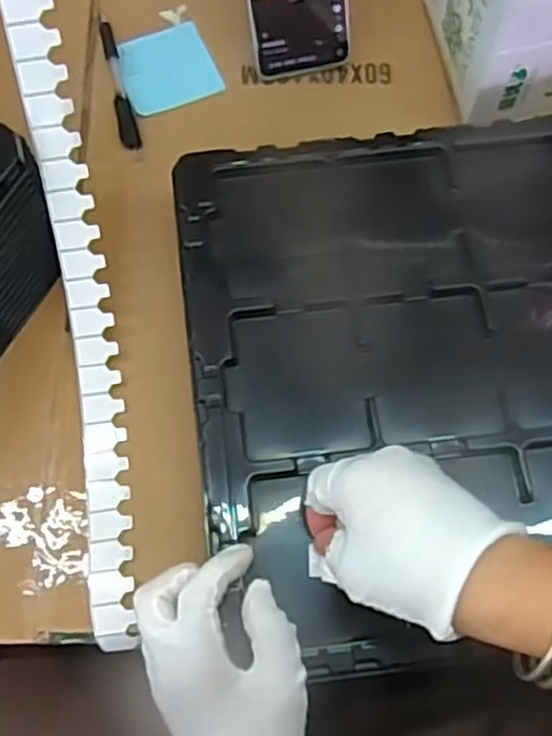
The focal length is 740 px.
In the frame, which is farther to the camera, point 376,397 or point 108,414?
point 108,414

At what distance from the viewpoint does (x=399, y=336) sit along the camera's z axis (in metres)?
0.47

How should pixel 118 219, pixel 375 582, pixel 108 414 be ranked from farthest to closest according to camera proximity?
pixel 118 219 > pixel 108 414 > pixel 375 582

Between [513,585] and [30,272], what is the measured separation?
0.38m

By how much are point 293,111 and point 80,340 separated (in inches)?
10.12

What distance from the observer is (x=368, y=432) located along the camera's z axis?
45.5cm

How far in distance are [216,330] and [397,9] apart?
1.141 feet

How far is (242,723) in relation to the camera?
0.37 m

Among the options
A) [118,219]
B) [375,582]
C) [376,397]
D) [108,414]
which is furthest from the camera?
[118,219]

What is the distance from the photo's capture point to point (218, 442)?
0.45 metres

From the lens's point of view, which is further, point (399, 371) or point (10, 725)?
point (10, 725)

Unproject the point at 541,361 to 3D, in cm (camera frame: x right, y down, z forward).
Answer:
(16.5, -0.4, 46.7)

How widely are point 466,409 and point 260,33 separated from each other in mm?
341

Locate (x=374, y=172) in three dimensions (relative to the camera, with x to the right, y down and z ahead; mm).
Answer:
(67, -133, 508)

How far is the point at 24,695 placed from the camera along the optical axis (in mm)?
516

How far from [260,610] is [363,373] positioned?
159 millimetres

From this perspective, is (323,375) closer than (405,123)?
Yes

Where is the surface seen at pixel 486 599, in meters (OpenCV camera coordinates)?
(0.095, 0.104, 0.337)

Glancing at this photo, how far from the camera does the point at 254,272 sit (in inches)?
19.34

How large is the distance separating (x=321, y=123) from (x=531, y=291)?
0.746 ft

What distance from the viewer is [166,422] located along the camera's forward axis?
0.52 meters

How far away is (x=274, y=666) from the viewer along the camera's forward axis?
0.38 metres

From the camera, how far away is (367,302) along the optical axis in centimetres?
48.1
